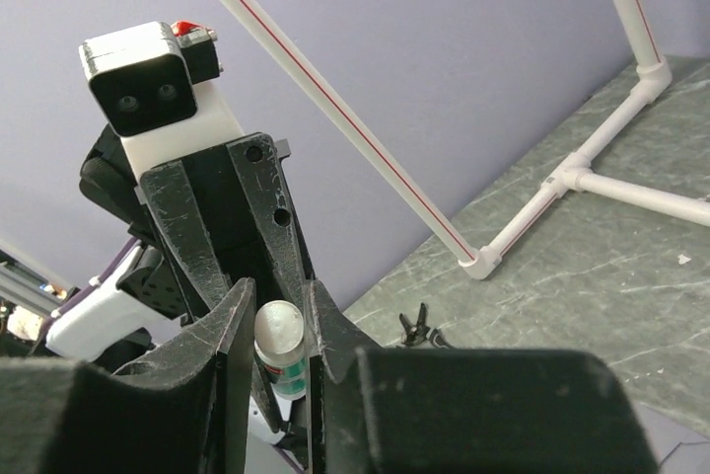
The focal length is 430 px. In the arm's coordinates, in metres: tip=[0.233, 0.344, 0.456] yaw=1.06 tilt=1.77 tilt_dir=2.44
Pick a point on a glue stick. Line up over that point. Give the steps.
Glue stick: pixel (278, 321)
Where the gripper would land: below the image
Error right in the image ~ -0.017 m
Error up in the image ~ 0.005 m
Image right, in the arm's axes = (cos(yaw), sin(yaw)) = (cos(1.06), sin(1.06)) = (0.489, 0.872)
Image up, in the arm's axes = (-sin(yaw), cos(yaw)) = (-0.872, 0.489)
Move = error right * image right + error up * image up = -0.017 * (0.489, 0.872) + 0.005 * (-0.872, 0.489) = (-0.013, -0.012) m
Target = tip + move = (0.233, 0.344) + (-0.013, -0.012) = (0.220, 0.332) m
Distance to move = sqrt((-0.013)**2 + (-0.012)**2) = 0.018 m
Lined up before the move (within 0.02 m)? 0.018 < 0.02, so yes
